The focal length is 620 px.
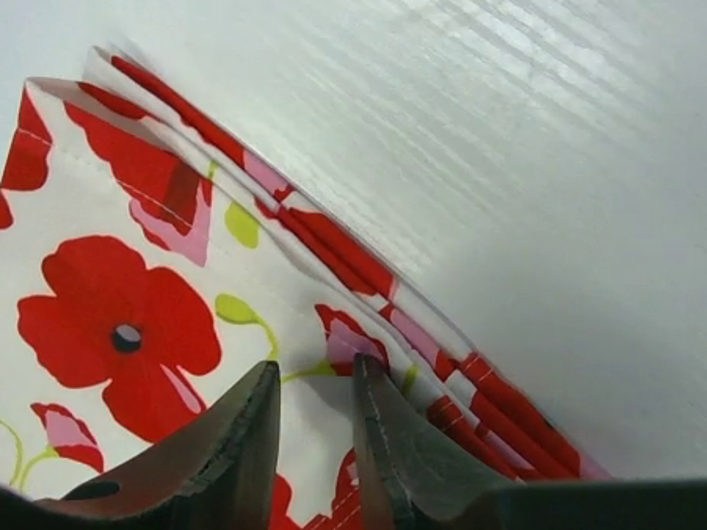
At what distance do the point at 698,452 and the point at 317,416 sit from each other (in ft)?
0.266

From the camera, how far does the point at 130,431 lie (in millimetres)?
181

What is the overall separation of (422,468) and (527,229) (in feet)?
0.187

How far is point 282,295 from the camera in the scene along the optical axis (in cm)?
14.4

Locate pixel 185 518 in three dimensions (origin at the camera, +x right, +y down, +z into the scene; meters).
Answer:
(-0.018, 0.027, 0.064)

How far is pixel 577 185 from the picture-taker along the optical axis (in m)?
0.115

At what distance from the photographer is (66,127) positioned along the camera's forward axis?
0.158 m

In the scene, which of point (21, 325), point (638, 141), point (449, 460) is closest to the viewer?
point (449, 460)

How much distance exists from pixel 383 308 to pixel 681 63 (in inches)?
2.80

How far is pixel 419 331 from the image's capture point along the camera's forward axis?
0.133 meters

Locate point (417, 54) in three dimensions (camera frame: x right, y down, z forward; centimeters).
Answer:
(1.2, -4.1, 12.2)

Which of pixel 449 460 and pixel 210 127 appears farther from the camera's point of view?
pixel 210 127

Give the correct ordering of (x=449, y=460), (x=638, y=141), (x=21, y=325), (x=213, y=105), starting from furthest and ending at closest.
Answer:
1. (x=21, y=325)
2. (x=213, y=105)
3. (x=638, y=141)
4. (x=449, y=460)

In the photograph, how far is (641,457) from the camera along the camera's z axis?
12.0 cm

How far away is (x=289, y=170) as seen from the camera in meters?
0.140

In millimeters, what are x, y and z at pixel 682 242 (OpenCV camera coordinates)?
(57, -4, 109)

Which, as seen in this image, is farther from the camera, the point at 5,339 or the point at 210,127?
the point at 5,339

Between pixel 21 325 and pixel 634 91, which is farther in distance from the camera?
pixel 21 325

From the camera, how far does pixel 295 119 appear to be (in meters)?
0.137

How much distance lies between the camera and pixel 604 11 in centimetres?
10.6

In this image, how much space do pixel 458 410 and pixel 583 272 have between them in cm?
3.9

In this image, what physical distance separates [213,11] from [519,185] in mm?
78

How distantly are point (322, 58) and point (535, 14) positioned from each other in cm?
4.3
